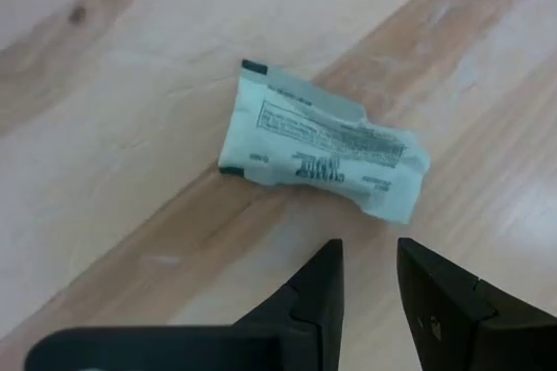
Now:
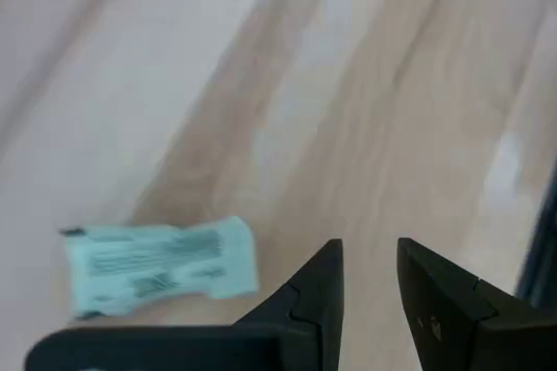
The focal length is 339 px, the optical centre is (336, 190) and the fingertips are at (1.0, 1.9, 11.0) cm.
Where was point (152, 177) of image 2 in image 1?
[353, 46]
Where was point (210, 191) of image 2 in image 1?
[399, 91]
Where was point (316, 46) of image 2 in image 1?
out of view
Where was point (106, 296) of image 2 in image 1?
[262, 155]
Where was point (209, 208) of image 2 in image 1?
[390, 110]
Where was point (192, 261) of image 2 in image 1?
[363, 159]
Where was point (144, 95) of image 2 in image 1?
out of view
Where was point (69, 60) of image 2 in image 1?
out of view
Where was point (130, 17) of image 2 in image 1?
out of view
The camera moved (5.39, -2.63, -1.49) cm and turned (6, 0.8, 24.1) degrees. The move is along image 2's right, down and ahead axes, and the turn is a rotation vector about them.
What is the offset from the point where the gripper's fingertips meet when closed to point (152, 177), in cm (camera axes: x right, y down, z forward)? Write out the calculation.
Same point in image 1: (353, 46)
Lens distortion: small
Without the rotation = (353, 46) rotated by (-6, -0.8, -24.1) degrees = (297, 92)
Shift in x = 297 - 152 = 145 px
Pixels from centre = 297 - 336 = -39 px
Depth = (focal length × move right - pixels from centre × move ahead) / shift = (339 × 5.39 - (-39) × (-1.49)) / 145 = (1827.21 - 58.11) / 145 = 1769.1 / 145 = 12.2 cm
Right of the camera = (x - centre x) × depth / focal length = (152 - 336) × 12.2 / 339 = -6.6 cm
Down from the camera = (y - centre y) × depth / focal length = (177 - 190) × 12.2 / 339 = -0.5 cm
From the fingertips = (right, down, depth) - fingertips = (-6.6, -0.5, 12.2) - (1.0, 1.9, 11.0) = (-7.6, -2.4, 1.2) cm
Between the fingers? no
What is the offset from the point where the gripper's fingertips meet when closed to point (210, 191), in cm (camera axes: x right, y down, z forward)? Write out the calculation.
Same point in image 1: (399, 91)
Lens distortion: small
Without the rotation = (399, 91) rotated by (-6, -0.8, -24.1) degrees = (355, 112)
Shift in x = 355 - 210 = 145 px
Pixels from centre = 355 - 336 = 19 px
Depth = (focal length × move right - pixels from centre × move ahead) / shift = (339 × 5.39 - 19 × (-1.49)) / 145 = (1827.21 - (-28.31)) / 145 = 1855.52 / 145 = 12.8 cm
Right of the camera = (x - centre x) × depth / focal length = (210 - 336) × 12.8 / 339 = -4.8 cm
Down from the camera = (y - centre y) × depth / focal length = (191 - 190) × 12.8 / 339 = 0.0 cm
From the fingertips = (right, down, depth) - fingertips = (-4.8, 0.0, 12.8) - (1.0, 1.9, 11.0) = (-5.8, -1.9, 1.8) cm
Between the fingers? no
